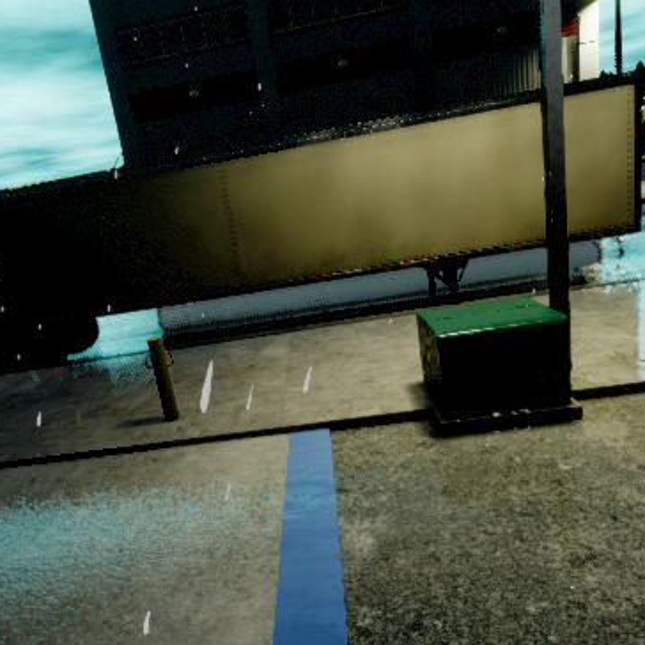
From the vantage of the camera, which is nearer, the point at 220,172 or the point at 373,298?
the point at 220,172

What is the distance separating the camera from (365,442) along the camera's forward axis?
6611mm

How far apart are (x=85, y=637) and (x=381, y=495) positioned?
2.84 metres

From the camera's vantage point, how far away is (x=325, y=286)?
18.6 metres

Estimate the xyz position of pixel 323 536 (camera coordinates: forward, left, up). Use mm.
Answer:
(4801, 13, -1841)

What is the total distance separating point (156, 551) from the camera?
4815 millimetres

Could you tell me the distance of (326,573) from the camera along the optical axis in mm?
4314

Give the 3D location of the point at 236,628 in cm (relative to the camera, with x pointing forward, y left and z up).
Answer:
(382, 61, -215)

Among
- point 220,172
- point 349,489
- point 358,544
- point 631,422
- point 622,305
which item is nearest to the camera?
point 358,544

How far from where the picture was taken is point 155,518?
17.7 ft

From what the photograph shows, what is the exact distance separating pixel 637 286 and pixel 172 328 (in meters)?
10.9

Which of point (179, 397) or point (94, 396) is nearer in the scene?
point (179, 397)

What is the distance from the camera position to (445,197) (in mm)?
11384

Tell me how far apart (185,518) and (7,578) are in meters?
1.64

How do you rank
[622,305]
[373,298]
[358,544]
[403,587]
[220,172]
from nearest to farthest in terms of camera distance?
[403,587], [358,544], [622,305], [220,172], [373,298]

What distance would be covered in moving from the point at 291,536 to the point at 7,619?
2.38 m

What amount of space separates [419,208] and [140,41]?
83.2 ft

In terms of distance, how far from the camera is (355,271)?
1162cm

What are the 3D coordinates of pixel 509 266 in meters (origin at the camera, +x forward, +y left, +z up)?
(16.98, -5.19, 1.53)

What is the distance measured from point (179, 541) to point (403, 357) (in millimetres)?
5092

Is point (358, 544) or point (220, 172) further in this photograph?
point (220, 172)

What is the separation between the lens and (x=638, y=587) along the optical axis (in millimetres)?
3950

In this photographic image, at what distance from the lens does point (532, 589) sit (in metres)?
4.02
